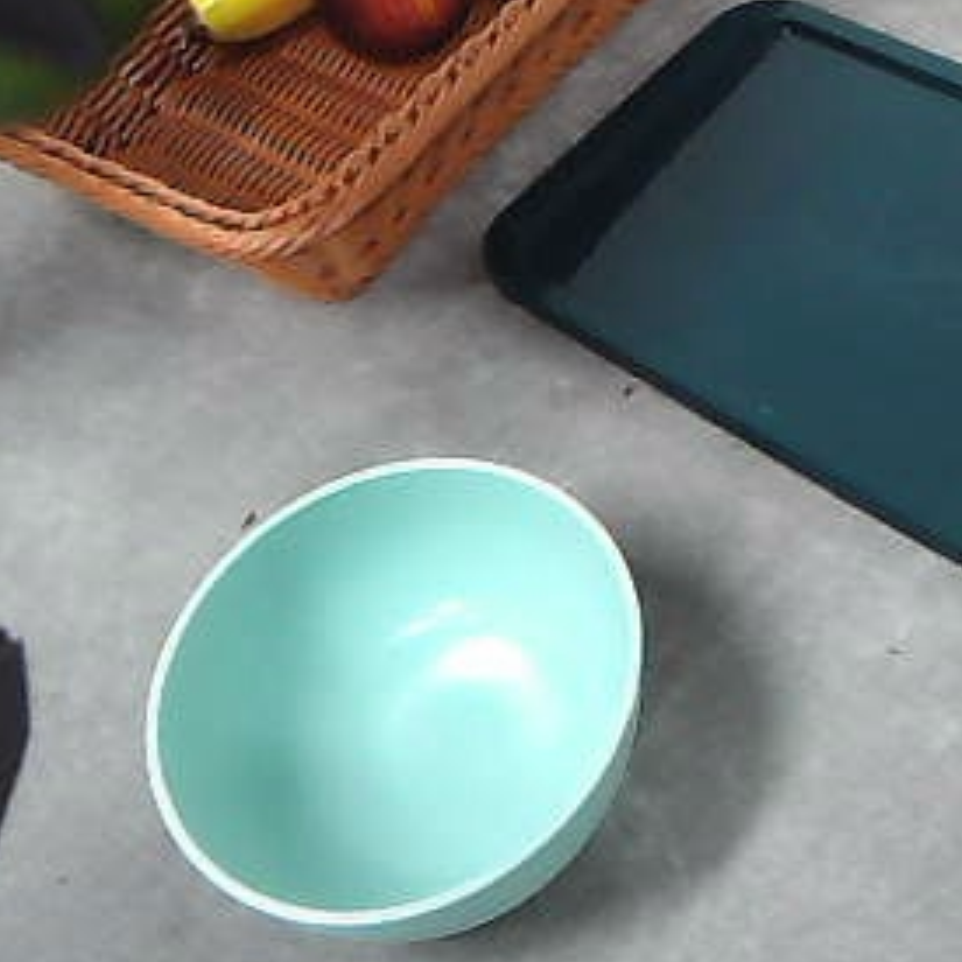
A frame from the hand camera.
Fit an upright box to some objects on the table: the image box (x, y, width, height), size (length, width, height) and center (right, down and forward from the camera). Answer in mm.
- mint green bowl: [147, 458, 493, 483]; [122, 115, 58]; [-16, 59, 405] mm

